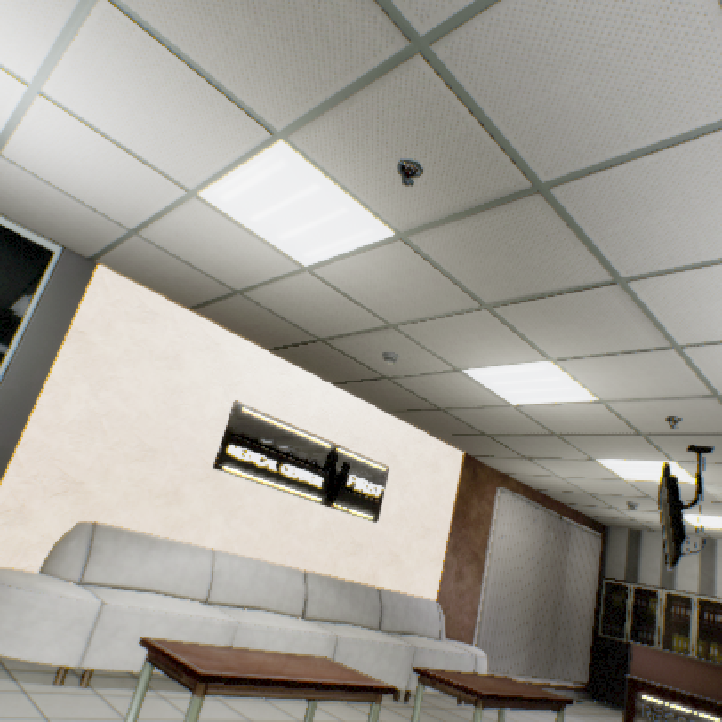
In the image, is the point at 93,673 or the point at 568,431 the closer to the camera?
the point at 93,673

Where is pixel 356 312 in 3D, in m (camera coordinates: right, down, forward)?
(-0.03, -0.42, 4.94)

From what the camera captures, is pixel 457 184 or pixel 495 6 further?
pixel 457 184

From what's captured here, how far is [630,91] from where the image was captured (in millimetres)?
2342

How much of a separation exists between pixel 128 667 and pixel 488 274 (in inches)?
155

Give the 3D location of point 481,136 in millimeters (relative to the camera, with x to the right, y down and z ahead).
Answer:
(582, -1081, 2760)

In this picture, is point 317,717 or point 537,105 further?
point 317,717

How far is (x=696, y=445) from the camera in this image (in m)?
6.01

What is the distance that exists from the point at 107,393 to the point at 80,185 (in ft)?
6.47

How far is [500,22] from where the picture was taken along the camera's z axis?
7.25 ft

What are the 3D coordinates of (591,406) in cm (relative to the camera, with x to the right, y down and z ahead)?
(233, 46, 568)

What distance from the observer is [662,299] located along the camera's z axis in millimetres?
3655

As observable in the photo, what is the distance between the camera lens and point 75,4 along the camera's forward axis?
8.65 feet

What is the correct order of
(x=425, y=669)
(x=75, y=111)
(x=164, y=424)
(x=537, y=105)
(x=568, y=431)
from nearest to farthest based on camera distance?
1. (x=537, y=105)
2. (x=75, y=111)
3. (x=425, y=669)
4. (x=164, y=424)
5. (x=568, y=431)

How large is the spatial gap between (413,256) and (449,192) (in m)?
0.75

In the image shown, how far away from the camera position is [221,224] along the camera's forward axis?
4.13 metres

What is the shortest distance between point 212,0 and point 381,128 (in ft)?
3.01

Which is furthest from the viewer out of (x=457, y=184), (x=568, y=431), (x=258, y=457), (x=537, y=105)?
(x=568, y=431)

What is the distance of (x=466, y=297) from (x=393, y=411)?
354 centimetres

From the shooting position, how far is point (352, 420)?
7290mm

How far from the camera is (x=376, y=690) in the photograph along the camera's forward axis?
3838 mm

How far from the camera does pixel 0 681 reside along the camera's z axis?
382 centimetres

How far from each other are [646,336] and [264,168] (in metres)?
2.93
